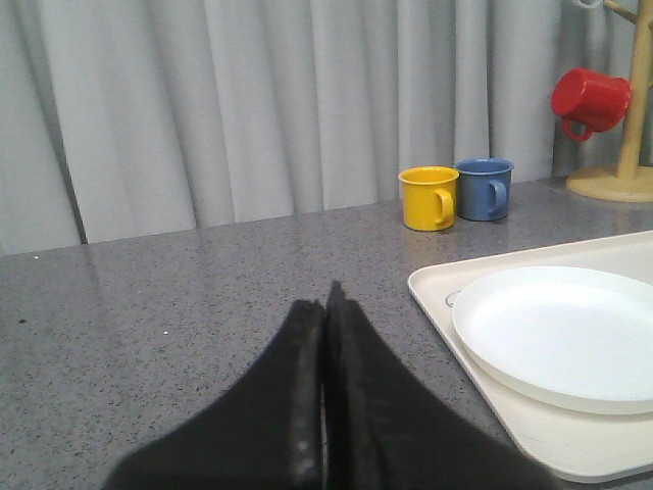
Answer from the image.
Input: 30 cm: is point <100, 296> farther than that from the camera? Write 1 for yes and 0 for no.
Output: 1
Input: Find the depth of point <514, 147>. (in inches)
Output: approximately 31.6 in
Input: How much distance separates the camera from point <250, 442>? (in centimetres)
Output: approximately 6.3 cm
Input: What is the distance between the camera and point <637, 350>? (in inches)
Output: approximately 15.3 in
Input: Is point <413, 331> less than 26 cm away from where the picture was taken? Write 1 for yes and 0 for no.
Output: 0
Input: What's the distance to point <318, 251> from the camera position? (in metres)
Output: approximately 0.634 m
